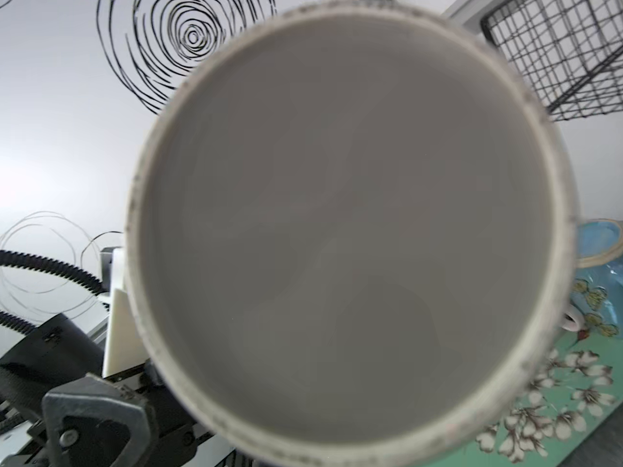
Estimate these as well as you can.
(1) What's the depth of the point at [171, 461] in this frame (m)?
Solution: 0.206 meters.
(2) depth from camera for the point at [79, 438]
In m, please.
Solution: 0.172 meters.
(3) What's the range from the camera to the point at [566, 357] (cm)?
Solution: 40.2 centimeters.
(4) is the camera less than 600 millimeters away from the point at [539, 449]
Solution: Yes.
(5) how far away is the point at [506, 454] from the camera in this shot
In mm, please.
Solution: 366 millimeters.
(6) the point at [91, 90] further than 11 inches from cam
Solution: Yes.
